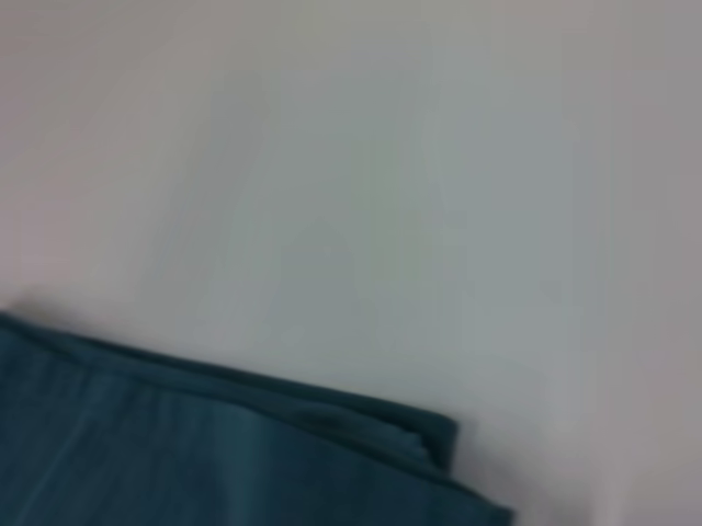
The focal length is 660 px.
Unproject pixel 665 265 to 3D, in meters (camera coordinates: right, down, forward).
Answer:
(0.117, 0.000, 0.254)

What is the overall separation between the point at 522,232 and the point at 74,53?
0.955 ft

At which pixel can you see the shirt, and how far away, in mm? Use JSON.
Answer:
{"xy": [166, 439], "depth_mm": 274}

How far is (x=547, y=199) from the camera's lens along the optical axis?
0.279 metres

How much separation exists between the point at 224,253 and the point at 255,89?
9.7 cm

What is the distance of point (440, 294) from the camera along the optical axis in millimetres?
272

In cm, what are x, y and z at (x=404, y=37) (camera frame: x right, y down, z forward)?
(2.4, -11.6, 34.0)

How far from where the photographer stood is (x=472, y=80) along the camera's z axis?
317 mm

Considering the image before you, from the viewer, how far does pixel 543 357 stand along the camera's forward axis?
0.250m

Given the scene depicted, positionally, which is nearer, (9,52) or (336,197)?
(336,197)

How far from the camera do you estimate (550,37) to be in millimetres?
317

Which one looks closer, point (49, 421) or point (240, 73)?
point (49, 421)

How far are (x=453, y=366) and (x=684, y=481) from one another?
0.086m

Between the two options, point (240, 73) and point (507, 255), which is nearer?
point (507, 255)

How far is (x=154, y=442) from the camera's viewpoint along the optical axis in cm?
27.4

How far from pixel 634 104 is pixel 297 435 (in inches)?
7.85

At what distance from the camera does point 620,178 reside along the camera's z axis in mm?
276

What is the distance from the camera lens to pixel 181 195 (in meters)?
0.330
